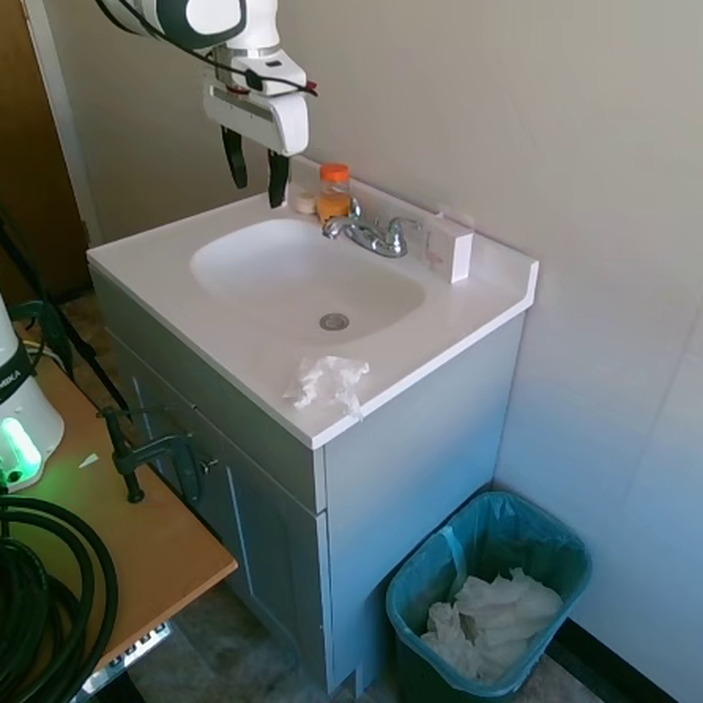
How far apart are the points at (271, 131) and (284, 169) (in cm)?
6.9
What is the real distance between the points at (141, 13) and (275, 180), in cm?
25.8
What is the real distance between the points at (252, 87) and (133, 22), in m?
0.150
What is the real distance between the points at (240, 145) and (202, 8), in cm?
24.9
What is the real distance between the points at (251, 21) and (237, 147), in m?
0.203
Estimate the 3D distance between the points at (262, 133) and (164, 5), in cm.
19.8
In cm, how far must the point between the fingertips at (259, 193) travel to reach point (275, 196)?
5.2
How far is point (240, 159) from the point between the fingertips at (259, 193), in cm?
5.7
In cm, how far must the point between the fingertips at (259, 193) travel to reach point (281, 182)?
6.4
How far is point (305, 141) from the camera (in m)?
0.824
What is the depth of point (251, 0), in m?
0.742
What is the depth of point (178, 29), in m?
0.688
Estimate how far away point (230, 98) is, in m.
0.857
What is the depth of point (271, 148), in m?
0.845
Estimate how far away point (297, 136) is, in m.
0.811
